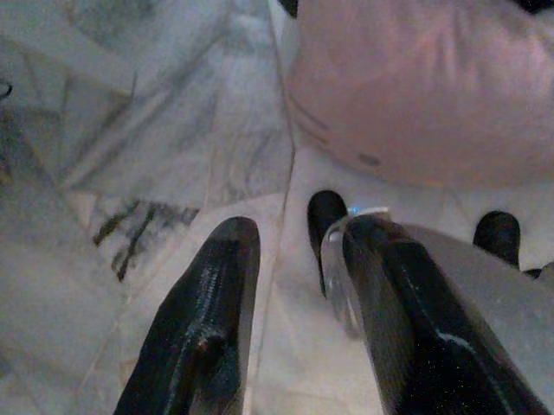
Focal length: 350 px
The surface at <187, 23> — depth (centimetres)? About 64.0 cm
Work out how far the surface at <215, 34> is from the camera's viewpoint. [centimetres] About 63.6 cm
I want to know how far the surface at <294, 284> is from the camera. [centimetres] About 63.7 cm
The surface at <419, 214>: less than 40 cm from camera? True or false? False
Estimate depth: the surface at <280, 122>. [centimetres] About 62.9 cm
